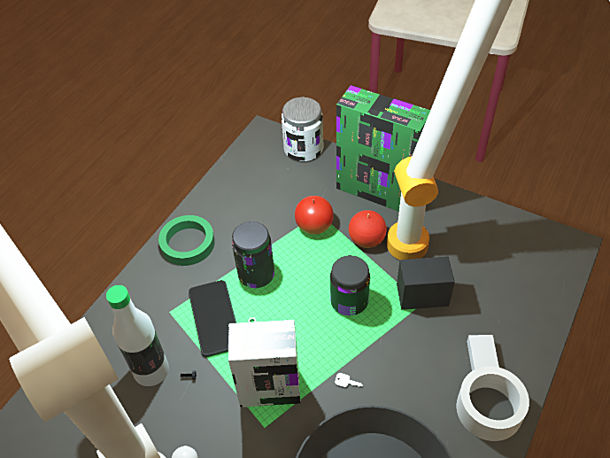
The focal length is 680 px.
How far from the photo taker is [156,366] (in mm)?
1081

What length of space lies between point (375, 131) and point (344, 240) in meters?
0.22

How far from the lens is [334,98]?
8.204 ft

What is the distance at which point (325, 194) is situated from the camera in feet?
4.49

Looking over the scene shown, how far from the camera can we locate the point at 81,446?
41.54 inches

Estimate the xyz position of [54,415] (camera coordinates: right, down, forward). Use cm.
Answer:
(-21.1, 15.7, 56.8)

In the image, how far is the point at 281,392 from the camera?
105.1cm

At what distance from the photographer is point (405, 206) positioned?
1.17 meters

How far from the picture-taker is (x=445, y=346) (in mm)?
1143

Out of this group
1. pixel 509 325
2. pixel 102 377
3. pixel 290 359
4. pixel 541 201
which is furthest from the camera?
pixel 541 201

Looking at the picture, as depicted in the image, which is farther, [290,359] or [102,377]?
[290,359]

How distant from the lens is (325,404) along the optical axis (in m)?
1.09

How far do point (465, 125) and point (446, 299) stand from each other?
52.95 inches

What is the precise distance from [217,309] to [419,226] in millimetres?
387

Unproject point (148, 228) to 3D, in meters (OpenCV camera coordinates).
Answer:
(-0.498, -0.003, 2.142)

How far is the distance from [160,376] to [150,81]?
1735 mm

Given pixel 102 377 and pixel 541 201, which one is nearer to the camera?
pixel 102 377
